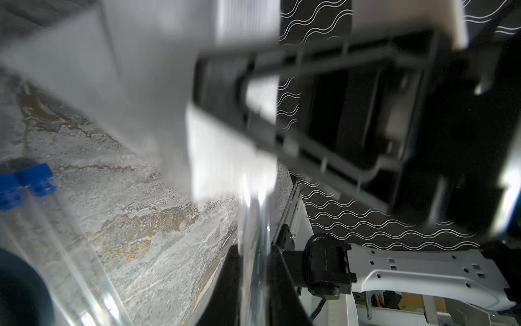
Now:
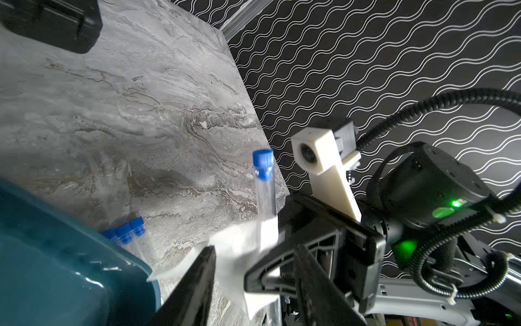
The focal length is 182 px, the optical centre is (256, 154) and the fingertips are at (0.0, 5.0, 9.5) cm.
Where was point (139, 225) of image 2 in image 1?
[40, 179]
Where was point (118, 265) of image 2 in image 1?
out of view
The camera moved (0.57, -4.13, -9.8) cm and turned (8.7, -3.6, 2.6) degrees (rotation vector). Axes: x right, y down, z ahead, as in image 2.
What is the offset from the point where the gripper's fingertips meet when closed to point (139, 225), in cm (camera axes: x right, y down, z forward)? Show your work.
In image 1: (40, 179)
Lens distortion: small
Corrected for the turn = (40, 179) rotated by (-8.7, 3.6, -2.6) degrees = (61, 215)
Disparity in x = 61 - 139 = -78 px
Pixels from centre = 61 - 256 = -195 px
Depth = (focal length * move right - pixels from centre * move ahead) / disparity = (182 * 0.57 - (-195) * (-9.8)) / (-78) = (103.74 - 1911) / (-78) = -1807.26 / (-78) = 23.2 cm
Right of the camera ~ -14.9 cm
Down from the camera ~ 8.5 cm
From the fingertips = (right, down, depth) - fingertips = (-14.9, 8.5, 23.2) - (0.0, 5.0, 9.5) = (-14.9, 3.5, 13.7) cm
Would closing now pinch that exact spot? no
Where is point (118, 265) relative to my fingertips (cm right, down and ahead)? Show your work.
In image 1: out of view, so can't triangulate
Estimated depth ~ 18.1 cm
Right of the camera ~ -13.7 cm
Down from the camera ~ 10.3 cm
From the fingertips = (right, down, depth) - fingertips = (-13.7, 10.3, 18.1) - (0.0, 5.0, 9.5) = (-13.7, 5.3, 8.6) cm
Would closing now pinch that exact spot? no
